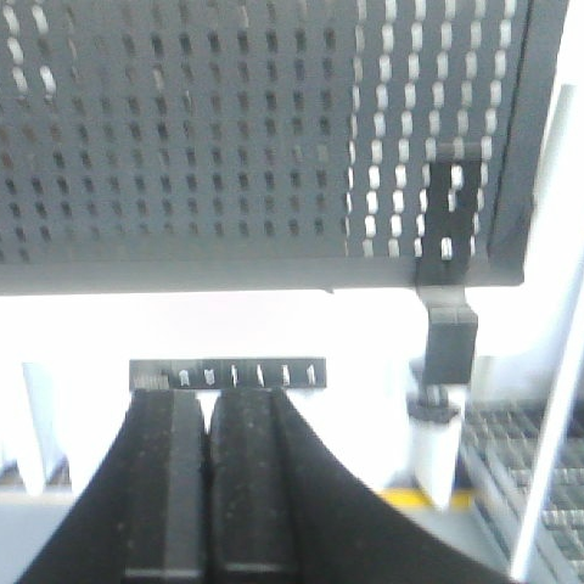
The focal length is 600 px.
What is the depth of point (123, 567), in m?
0.065
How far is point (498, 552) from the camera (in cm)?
120.4
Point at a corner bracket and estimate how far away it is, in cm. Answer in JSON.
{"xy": [451, 280], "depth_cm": 39.1}
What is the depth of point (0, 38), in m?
0.342
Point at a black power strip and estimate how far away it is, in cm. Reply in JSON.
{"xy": [226, 372], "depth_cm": 39.0}
